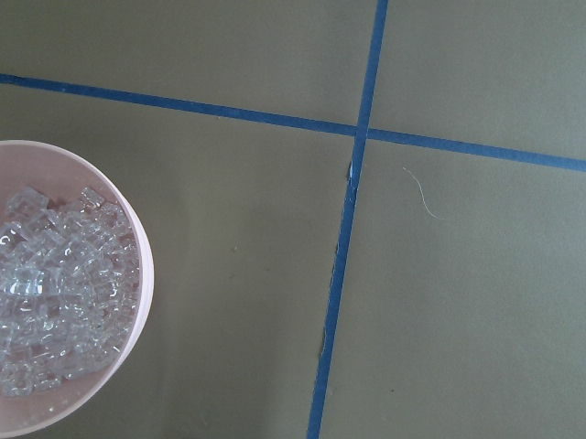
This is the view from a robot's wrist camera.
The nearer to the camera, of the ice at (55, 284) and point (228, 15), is the ice at (55, 284).
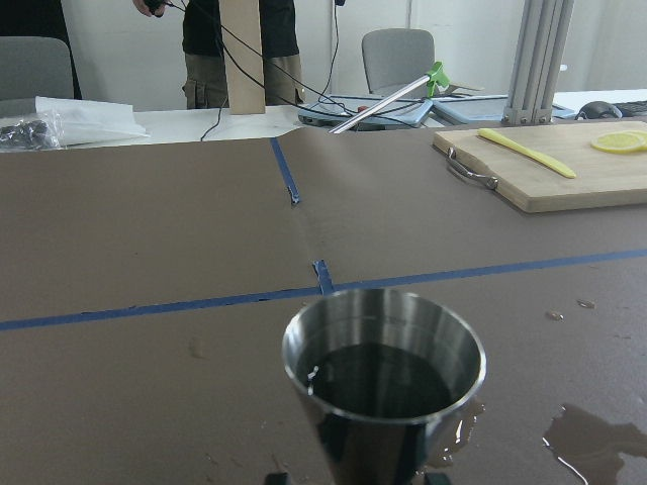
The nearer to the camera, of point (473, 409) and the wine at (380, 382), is the wine at (380, 382).
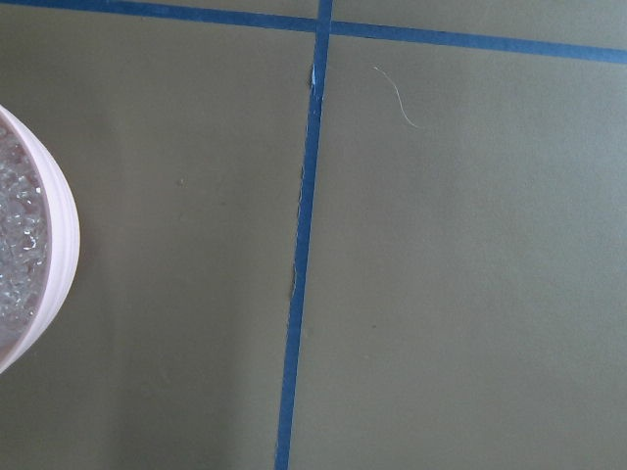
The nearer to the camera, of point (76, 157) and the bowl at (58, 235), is the bowl at (58, 235).
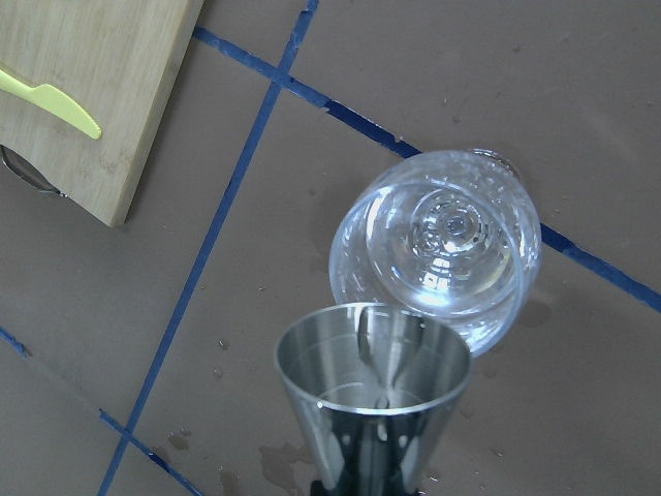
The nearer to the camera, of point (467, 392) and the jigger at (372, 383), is the jigger at (372, 383).
